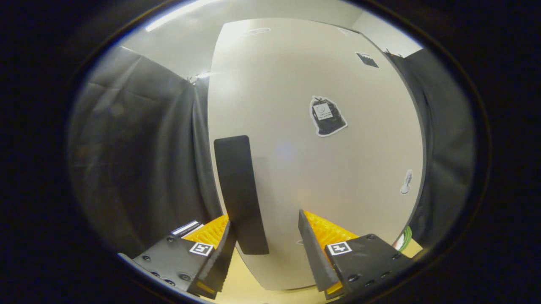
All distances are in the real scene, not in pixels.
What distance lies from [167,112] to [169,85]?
237 millimetres

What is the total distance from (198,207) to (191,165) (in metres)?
0.247

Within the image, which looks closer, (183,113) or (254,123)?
(254,123)

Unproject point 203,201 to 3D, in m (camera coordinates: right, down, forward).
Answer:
(-0.355, 0.256, 0.603)

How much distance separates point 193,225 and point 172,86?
896mm

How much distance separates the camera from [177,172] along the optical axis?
0.571 metres

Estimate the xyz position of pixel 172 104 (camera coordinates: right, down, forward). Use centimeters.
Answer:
(-59.0, -35.6, 58.5)

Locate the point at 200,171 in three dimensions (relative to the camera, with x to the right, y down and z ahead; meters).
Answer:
(-0.357, 0.079, 0.608)

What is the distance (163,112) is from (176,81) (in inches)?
11.75

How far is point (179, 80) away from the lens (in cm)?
61.4

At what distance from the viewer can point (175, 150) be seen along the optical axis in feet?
1.902

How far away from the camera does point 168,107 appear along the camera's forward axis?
56.2cm

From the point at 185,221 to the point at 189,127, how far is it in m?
0.561

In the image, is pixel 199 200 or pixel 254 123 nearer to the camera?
pixel 254 123

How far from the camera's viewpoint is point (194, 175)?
607 mm

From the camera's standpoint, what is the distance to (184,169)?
0.587m

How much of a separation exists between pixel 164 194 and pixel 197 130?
16.54 inches

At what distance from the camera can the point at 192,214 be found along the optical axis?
1.804 ft

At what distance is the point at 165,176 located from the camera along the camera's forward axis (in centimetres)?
52.5

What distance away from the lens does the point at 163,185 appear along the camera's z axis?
51.1 centimetres
